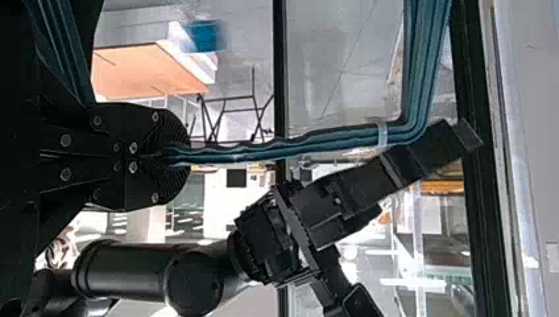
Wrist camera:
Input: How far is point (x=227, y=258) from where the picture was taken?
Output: Maybe 34.1 centimetres.
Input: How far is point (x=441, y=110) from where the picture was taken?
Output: Maybe 113.2 centimetres.
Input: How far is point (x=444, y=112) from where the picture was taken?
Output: Maybe 113.0 centimetres.
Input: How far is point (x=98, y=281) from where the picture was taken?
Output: Maybe 36.7 centimetres.
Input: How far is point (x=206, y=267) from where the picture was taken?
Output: Maybe 33.1 centimetres.
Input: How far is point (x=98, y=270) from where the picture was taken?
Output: Maybe 36.9 centimetres.
